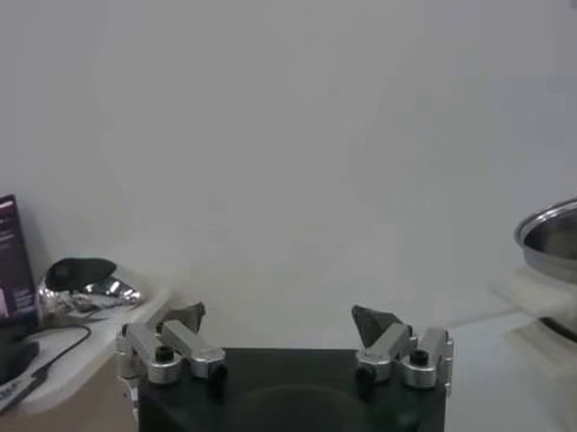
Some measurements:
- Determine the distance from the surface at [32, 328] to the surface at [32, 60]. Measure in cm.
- around 49.7 cm
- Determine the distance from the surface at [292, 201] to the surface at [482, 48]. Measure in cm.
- around 39.2 cm
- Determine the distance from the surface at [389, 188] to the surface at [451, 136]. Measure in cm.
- around 13.0 cm
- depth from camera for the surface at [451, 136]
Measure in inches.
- around 25.8 in
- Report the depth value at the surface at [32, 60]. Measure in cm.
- around 68.8 cm
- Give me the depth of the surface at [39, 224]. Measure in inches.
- around 28.7 in
